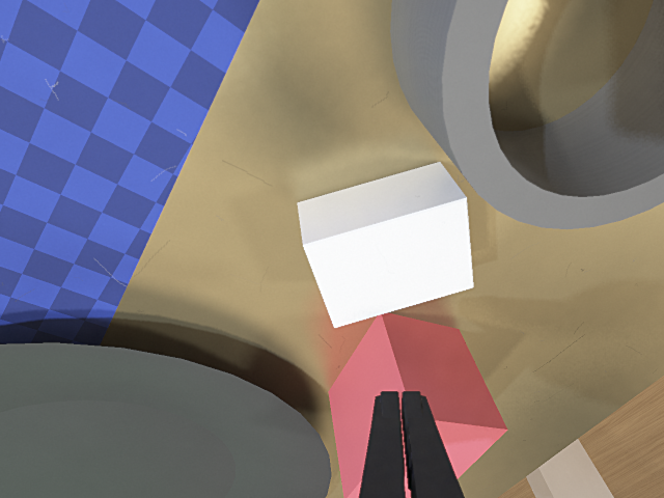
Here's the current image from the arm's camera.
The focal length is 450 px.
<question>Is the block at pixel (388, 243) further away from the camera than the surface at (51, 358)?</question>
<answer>No.</answer>
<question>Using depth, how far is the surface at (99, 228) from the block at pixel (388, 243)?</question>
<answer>101 mm.</answer>
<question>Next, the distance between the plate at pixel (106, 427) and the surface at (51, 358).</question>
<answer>66 mm.</answer>
